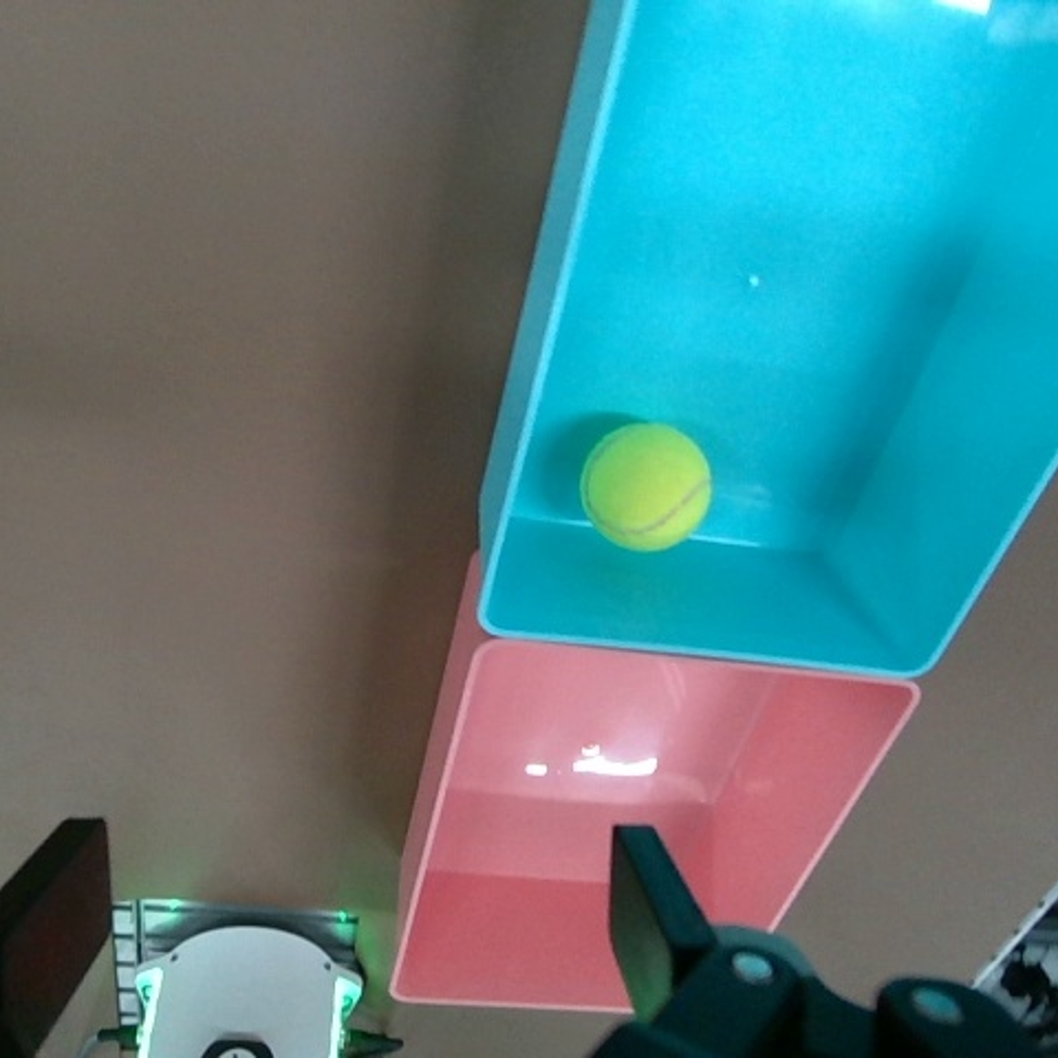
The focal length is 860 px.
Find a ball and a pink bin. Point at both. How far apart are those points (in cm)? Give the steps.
Ball: at (646, 479), depth ≈ 42.4 cm
Pink bin: at (558, 743), depth ≈ 58.9 cm
Offset in the image plane ≈ 17.3 cm
Depth offset = 58.9 - 42.4 = 16.5 cm
Straight-line distance = sqrt(offset in the image plane^2 + depth offset^2) = sqrt(17.3^2 + 16.5^2) = 23.9 cm
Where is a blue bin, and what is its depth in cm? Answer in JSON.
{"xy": [832, 243], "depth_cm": 41.8}
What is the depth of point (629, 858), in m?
0.13
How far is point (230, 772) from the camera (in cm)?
59.0
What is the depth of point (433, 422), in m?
0.46
